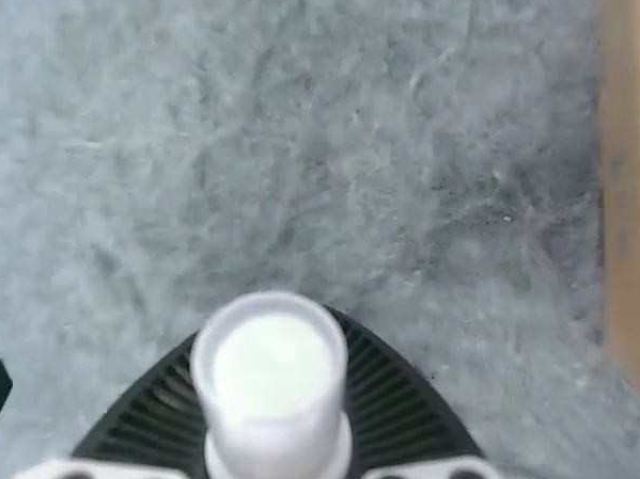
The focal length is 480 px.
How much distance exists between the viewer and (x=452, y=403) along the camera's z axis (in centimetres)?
17.8

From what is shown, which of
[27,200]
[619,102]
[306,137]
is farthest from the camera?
[27,200]

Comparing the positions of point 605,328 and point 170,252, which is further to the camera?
point 170,252

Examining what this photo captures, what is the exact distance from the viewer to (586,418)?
16.2cm

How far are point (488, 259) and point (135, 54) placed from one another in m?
0.187

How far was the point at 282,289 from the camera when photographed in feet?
0.662

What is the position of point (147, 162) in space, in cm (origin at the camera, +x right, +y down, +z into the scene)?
(-8.1, -3.6, 22.8)

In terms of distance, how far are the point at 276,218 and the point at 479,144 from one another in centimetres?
8.5

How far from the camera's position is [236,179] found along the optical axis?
21.1 centimetres

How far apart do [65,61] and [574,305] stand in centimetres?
26.0

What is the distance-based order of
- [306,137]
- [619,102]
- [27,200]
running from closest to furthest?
[619,102] → [306,137] → [27,200]

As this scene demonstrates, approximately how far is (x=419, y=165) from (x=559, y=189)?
0.049m

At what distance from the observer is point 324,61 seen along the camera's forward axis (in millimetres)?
197

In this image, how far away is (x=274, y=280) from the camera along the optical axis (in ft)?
0.668

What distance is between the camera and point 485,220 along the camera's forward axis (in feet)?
0.573

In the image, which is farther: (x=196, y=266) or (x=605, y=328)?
(x=196, y=266)

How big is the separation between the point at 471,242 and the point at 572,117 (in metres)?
0.054

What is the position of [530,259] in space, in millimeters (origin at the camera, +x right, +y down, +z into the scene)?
(74, 7, 169)

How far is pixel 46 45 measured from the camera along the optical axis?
0.836ft

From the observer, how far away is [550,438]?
0.166m

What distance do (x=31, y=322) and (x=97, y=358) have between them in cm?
4.8

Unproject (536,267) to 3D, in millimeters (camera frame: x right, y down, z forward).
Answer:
(76, 10, 169)
